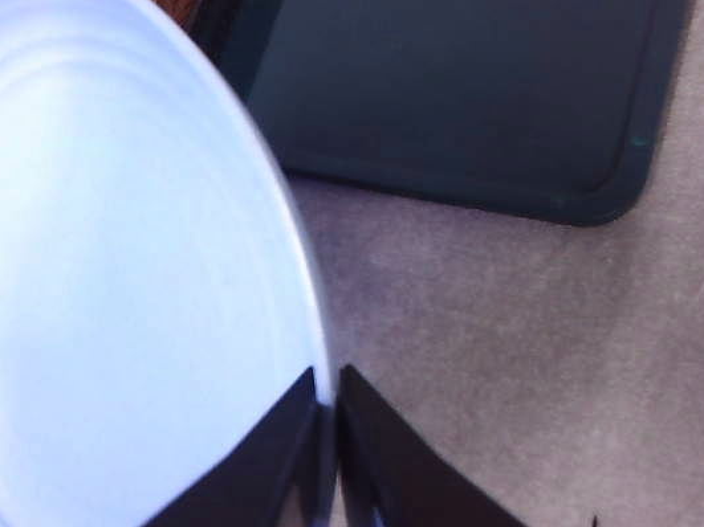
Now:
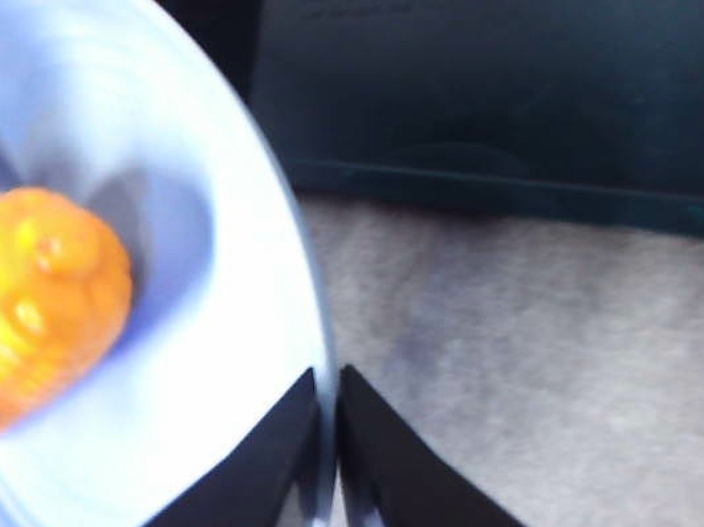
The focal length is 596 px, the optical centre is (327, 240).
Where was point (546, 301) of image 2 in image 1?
[464, 256]
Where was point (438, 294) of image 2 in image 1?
[391, 250]
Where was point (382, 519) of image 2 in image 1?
on the gripper
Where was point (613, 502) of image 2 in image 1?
[492, 381]
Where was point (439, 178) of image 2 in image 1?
[403, 174]
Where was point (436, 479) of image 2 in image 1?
on the gripper
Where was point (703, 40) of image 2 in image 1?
[569, 114]
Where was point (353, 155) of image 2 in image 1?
[341, 155]
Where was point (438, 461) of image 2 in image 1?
on the gripper
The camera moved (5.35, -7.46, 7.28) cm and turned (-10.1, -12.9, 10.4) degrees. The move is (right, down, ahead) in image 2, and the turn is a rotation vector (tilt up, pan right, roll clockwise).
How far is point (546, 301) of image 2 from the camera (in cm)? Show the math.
Same point in image 1: (464, 256)
Lens distortion: small
Corrected for the turn = (464, 256) rotated by (10.1, 12.9, -10.4) degrees = (609, 107)
Shift in y = 107 - 301 = -194 px
Pixels from centre = 107 - 240 = -133 px
Depth = (focal length · move down - pixels from centre · move ahead) / shift = (596 · (-7.46) - (-133) · 7.28) / (-194) = (-4446.16 - (-968.24)) / (-194) = -3477.92 / (-194) = 17.9 cm
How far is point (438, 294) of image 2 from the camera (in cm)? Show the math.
Same point in image 1: (391, 250)
Lens distortion: small
Corrected for the turn = (391, 250) rotated by (10.1, 12.9, -10.4) degrees = (525, 117)
Shift in y = 117 - 294 = -177 px
Pixels from centre = 117 - 240 = -123 px
Depth = (focal length · move down - pixels from centre · move ahead) / shift = (596 · (-7.46) - (-123) · 7.28) / (-177) = (-4446.16 - (-895.44)) / (-177) = -3550.72 / (-177) = 20.1 cm
